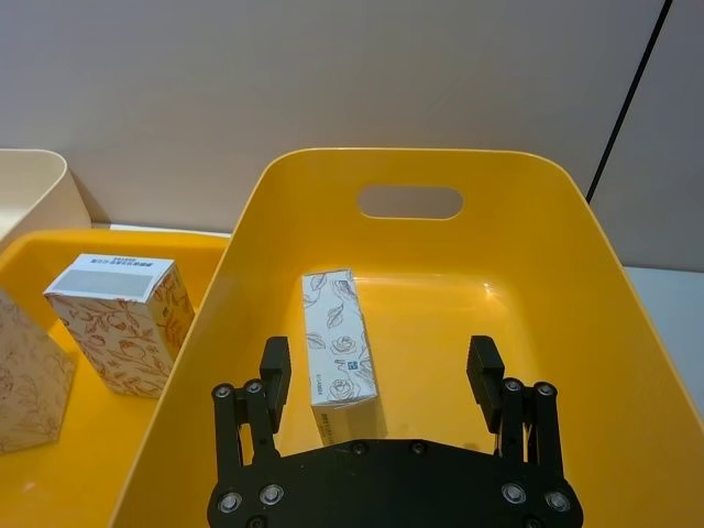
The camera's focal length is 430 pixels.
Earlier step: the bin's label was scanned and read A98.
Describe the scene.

A black two-fingered gripper is held over a yellow bin with a white, grey floral-print box inside. To the left, another yellow bin holds two boxes with floral prints, and part of a cream container is visible behind it. A plain pale wall fills the background.

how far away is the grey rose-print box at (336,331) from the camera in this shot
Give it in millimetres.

Maybe 255 millimeters.

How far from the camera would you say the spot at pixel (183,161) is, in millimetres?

It's about 384 millimeters away.

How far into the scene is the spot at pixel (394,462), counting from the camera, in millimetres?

It's about 114 millimeters away.

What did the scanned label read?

The scanned label read A98.

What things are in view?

Yellow bins, a cream bin, floral-print boxes, a black gripper

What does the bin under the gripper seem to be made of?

Plastic

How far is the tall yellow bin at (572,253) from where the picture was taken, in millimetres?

Depth: 267 millimeters.

